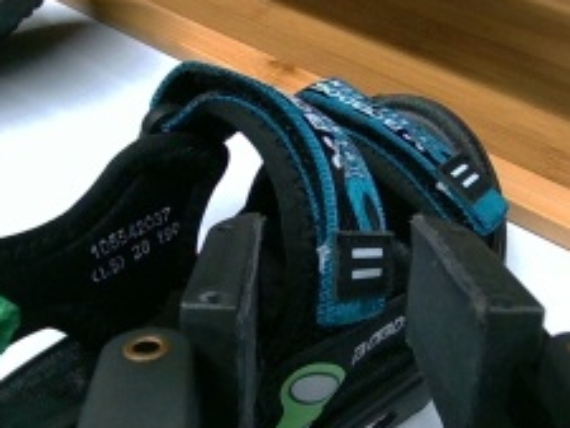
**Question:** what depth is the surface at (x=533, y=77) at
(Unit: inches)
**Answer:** The surface at (x=533, y=77) sits about 10.3 inches away.

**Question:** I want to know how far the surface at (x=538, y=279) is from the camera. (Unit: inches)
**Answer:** 7.5 inches.

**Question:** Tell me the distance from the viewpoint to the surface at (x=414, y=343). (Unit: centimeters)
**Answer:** I'd estimate 9.3 centimeters.

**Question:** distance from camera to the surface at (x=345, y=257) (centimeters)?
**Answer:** About 9.3 centimeters from the camera.

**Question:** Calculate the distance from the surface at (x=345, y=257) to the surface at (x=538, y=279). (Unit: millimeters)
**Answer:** About 125 millimeters.

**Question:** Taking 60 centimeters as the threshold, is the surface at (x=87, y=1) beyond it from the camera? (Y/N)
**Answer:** N

